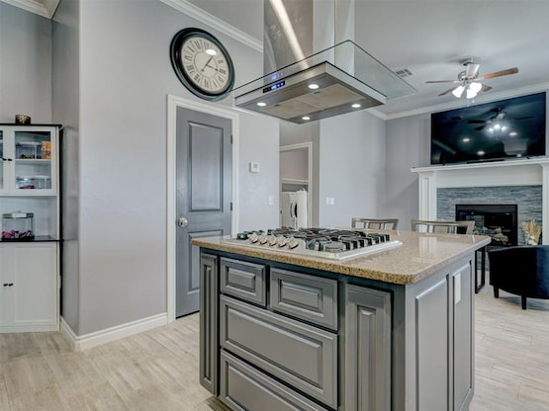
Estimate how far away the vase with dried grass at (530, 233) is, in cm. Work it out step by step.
Edges: (531, 219), (530, 245)
Actual size ~ 37.9 cm
Size in the image = sqrt((531 - 530)**2 + (245 - 219)**2) = 26 px
Focal length ~ 310 px
Depth = focal length * actual size / size in the image = 310 * 37.9 / 26 = 451.9 cm
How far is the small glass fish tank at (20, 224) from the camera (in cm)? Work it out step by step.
Edges: (1, 226), (34, 226)
Actual size ~ 28.9 cm
Size in the image = 34 - 1 = 33 px
Depth = focal length * actual size / size in the image = 310 * 28.9 / 33 = 271.5 cm
